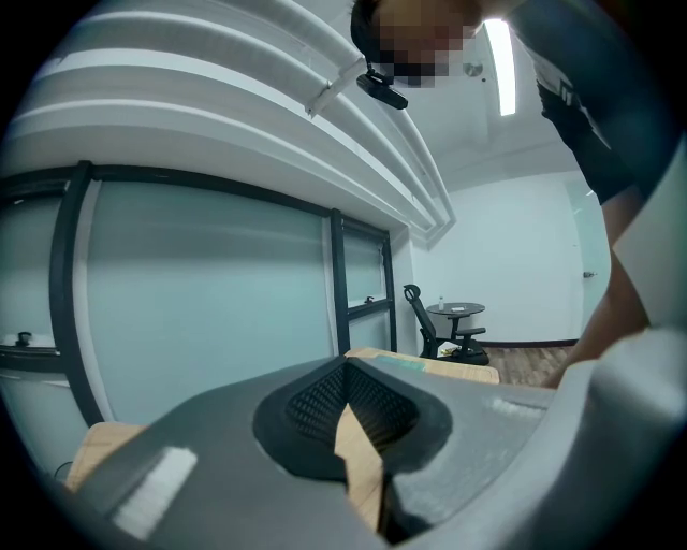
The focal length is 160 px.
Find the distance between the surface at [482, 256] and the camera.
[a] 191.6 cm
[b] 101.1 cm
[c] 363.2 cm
[a]
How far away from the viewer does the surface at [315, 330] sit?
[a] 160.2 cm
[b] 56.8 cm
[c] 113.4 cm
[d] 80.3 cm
[c]
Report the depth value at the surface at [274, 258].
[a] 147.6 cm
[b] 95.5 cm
[b]
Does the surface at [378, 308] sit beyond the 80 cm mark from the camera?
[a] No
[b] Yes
[b]
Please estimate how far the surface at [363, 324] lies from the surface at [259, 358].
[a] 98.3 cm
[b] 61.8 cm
[a]
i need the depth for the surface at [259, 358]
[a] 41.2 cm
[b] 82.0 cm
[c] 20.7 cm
[b]
